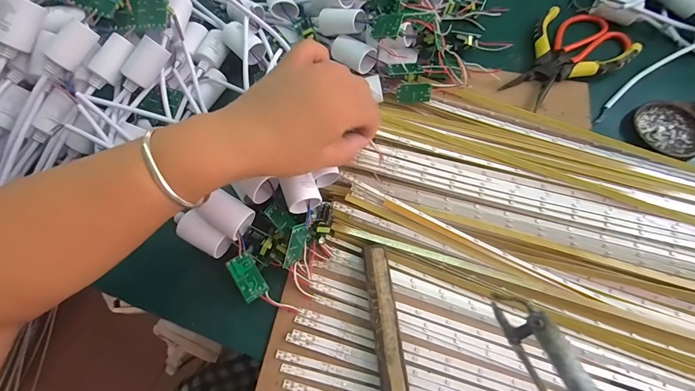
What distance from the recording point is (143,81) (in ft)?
1.06

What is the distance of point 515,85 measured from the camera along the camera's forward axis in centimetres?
38.6

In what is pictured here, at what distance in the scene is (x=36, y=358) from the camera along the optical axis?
93.9 centimetres

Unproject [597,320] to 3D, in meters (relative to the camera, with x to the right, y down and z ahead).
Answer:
(0.198, 0.099, 0.288)

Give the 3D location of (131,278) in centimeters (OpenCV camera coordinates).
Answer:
(-20.7, 7.9, 32.0)

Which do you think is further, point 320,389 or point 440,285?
point 440,285

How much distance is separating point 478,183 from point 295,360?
0.700 ft

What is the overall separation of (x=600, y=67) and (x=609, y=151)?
0.10 metres

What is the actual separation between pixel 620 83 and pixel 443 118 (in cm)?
20.4

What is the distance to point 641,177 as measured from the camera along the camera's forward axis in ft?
1.06

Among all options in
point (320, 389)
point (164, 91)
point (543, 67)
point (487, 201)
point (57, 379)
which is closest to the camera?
point (320, 389)

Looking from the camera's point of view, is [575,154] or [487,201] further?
[575,154]

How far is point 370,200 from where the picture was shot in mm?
301

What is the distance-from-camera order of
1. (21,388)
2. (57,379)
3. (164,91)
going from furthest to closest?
(57,379), (21,388), (164,91)

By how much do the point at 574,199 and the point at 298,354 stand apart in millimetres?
266

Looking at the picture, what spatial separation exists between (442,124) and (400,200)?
99 millimetres

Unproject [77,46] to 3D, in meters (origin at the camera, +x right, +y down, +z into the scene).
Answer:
(-0.247, -0.136, 0.297)

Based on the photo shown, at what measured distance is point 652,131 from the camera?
36.0 cm

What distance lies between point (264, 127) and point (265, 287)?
14.5cm

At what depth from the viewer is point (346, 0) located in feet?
1.17

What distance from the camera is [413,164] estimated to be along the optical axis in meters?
0.31

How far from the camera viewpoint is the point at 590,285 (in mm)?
297

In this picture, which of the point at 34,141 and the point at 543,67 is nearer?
the point at 34,141
